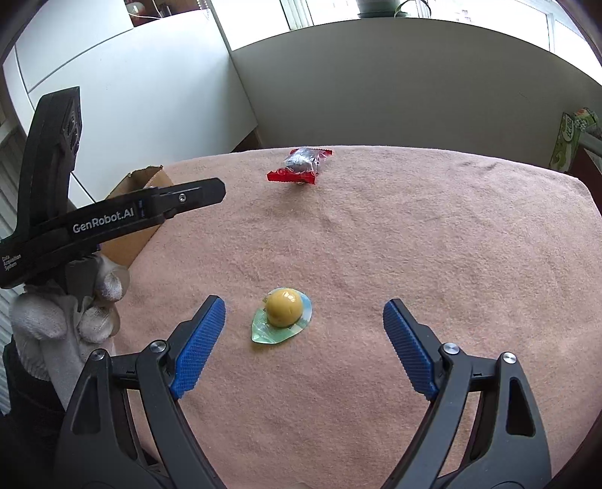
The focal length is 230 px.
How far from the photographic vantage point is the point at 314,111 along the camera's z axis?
0.675m

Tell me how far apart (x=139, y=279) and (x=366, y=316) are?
260 millimetres

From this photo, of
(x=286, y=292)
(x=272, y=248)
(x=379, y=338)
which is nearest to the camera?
(x=379, y=338)

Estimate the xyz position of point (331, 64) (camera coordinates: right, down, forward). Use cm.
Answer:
(8.5, -50.0, 52.6)

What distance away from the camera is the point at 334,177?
25.2cm

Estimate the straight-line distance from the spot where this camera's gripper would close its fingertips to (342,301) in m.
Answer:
0.044

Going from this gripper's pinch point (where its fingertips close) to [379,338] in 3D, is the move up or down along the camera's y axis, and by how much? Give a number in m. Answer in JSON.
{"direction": "down", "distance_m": 0.030}

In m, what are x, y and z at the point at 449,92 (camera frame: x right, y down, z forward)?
(0.412, -0.405, 0.451)

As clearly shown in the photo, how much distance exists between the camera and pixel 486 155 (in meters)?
0.534

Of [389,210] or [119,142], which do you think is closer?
[389,210]

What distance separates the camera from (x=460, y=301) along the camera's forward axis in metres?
0.132

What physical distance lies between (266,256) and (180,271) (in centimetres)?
10.4

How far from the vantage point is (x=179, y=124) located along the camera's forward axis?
1.635ft

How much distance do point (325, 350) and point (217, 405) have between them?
0.091m

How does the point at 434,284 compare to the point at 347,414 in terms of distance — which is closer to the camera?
the point at 347,414

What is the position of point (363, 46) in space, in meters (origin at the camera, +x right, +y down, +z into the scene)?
(0.167, -0.518, 0.452)

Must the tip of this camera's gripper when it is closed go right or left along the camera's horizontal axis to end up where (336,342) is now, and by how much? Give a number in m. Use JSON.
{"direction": "right", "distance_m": 0.022}

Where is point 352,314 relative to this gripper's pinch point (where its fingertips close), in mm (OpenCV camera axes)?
(34, 17, 24)

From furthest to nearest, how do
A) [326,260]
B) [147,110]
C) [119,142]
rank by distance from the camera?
1. [147,110]
2. [119,142]
3. [326,260]

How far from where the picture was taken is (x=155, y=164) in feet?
1.520

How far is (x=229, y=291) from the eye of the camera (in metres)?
0.192

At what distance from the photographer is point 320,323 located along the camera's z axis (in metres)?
0.155

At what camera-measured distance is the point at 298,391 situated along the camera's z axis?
0.412ft

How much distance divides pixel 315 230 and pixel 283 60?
644 mm

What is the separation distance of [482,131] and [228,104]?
0.807 m

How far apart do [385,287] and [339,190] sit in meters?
0.118
